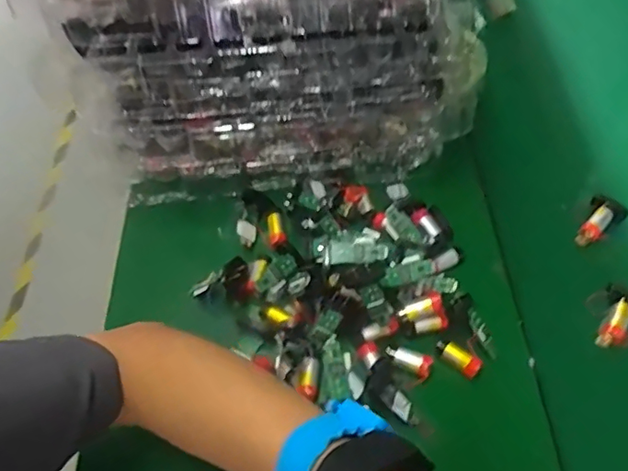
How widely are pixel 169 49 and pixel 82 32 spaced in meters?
0.07

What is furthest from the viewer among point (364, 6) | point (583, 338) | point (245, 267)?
point (583, 338)

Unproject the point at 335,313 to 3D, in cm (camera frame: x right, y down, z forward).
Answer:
(1.6, 6.0, 41.4)

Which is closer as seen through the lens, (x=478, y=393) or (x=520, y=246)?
(x=478, y=393)

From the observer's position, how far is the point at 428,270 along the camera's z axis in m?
0.41

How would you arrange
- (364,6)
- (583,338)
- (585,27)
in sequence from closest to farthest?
(364,6) < (583,338) < (585,27)

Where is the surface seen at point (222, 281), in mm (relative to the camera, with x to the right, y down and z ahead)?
(-73, 37, 437)

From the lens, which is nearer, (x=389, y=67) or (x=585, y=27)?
(x=389, y=67)

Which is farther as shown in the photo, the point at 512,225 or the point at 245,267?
the point at 512,225

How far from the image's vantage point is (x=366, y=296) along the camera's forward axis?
392 mm

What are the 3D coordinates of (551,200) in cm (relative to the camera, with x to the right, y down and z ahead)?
(32.3, -4.8, 72.2)

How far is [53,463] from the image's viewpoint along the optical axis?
0.959 ft

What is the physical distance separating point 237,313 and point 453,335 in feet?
0.58

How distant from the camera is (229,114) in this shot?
16.95 inches

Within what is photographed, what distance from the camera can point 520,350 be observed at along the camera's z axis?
425 millimetres

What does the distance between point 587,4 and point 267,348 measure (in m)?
0.83

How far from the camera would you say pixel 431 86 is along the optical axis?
0.43 m

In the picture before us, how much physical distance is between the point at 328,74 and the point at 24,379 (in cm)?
29.2

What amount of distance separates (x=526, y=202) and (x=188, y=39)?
0.52 metres

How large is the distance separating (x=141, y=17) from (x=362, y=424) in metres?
0.33

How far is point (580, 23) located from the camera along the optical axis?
901mm

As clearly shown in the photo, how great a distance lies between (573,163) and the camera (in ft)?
2.35

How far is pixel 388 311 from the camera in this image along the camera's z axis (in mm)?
401
